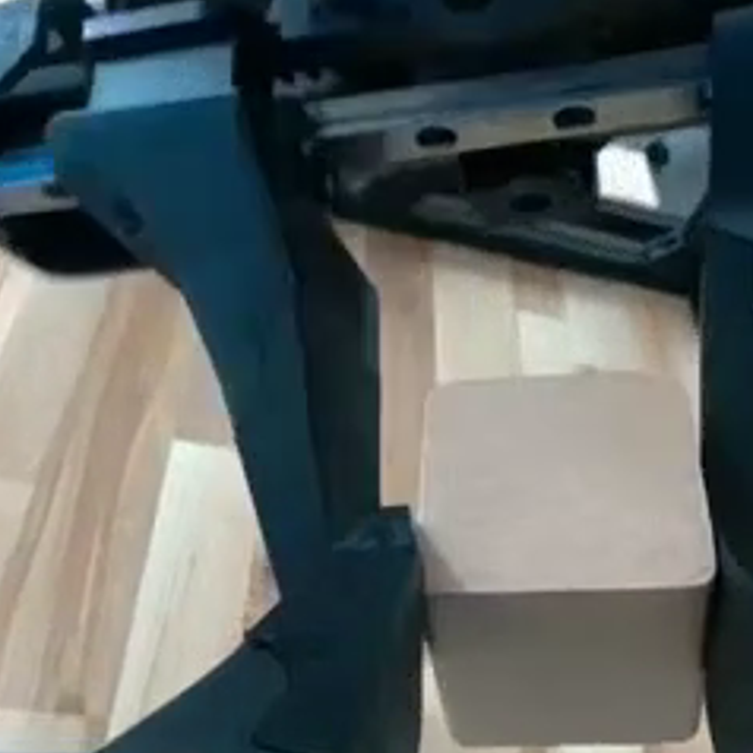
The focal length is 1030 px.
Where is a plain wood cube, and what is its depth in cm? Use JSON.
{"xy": [558, 558], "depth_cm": 9.6}
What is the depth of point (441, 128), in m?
0.146
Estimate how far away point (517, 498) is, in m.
0.102
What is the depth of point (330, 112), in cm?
14.4
